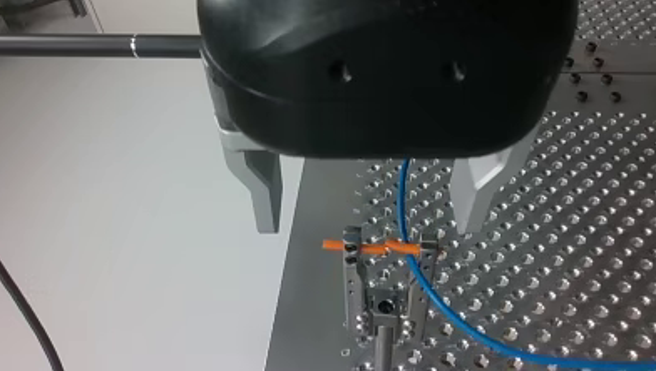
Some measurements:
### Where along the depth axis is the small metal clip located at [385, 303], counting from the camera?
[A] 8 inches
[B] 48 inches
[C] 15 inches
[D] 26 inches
[A] 8 inches

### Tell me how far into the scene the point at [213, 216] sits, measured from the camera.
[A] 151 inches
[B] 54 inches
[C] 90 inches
[B] 54 inches

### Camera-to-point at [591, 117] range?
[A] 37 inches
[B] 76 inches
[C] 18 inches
[C] 18 inches

